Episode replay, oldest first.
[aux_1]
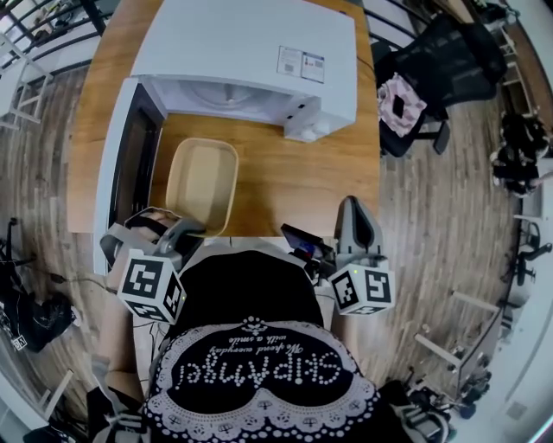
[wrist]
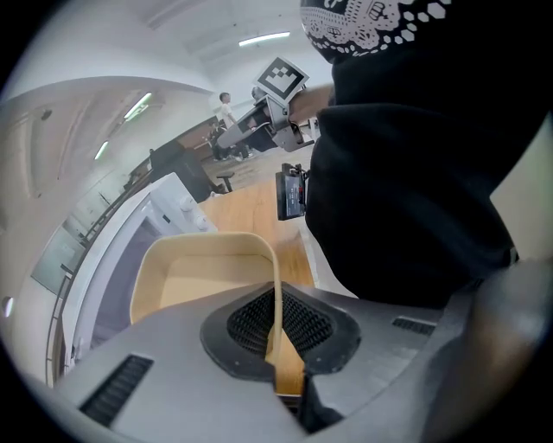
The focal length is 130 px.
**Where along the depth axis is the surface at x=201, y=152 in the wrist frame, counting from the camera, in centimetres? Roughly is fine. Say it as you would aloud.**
Three hundred ninety-two centimetres

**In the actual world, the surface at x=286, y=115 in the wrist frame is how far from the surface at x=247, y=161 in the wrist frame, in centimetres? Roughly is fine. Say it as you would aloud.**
Three hundred thirty-six centimetres

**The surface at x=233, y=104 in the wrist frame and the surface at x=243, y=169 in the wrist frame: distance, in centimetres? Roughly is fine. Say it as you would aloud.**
Two hundred seventy-six centimetres

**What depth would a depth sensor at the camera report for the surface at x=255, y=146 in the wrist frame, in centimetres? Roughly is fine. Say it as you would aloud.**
Twenty-six centimetres

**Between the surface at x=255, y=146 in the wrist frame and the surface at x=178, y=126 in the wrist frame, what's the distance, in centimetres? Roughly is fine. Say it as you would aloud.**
Five hundred thirty centimetres

